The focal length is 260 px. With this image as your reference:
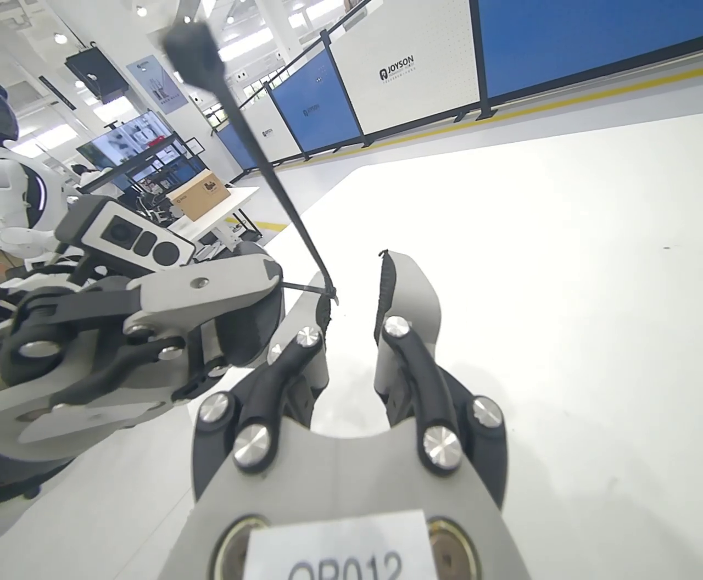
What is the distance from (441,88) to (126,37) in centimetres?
406.7

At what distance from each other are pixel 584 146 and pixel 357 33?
281.8cm

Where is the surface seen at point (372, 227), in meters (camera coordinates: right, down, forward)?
(0.029, -0.079, 0.405)

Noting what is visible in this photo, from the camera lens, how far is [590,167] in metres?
0.286

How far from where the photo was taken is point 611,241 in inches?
8.41

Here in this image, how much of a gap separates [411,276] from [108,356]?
4.42 inches

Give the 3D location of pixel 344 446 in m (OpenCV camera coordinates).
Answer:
(-0.003, 0.042, 0.061)

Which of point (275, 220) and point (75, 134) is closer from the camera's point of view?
point (275, 220)

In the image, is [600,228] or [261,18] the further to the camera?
[261,18]

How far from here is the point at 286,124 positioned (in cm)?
362.1

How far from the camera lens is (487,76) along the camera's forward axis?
188.1 centimetres

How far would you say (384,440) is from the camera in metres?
0.062

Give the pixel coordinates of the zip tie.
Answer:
[273,182]

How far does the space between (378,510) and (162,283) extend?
0.095m

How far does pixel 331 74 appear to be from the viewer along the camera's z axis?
8.759 ft

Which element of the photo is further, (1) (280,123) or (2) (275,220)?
(1) (280,123)

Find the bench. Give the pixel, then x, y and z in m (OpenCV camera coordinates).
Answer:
(521, 247), at (0.167, -0.029, 0.250)

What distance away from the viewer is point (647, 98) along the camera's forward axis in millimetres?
1280

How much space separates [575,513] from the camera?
0.122 m
